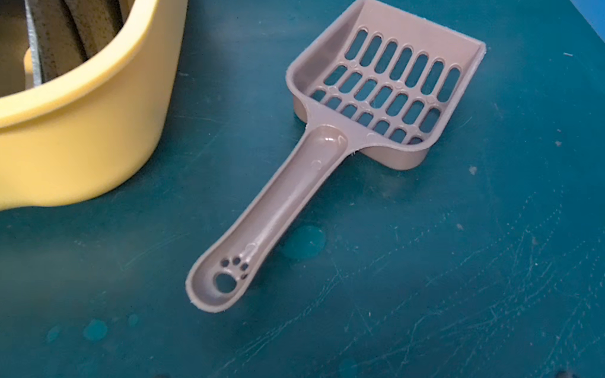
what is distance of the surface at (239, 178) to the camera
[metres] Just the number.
0.208
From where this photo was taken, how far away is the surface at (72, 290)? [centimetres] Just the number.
17.8
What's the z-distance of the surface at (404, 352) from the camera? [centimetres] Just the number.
16.0
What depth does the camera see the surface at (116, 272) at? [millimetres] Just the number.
182
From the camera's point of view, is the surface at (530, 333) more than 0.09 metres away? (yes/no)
Yes
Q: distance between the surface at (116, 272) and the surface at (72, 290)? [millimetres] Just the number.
17
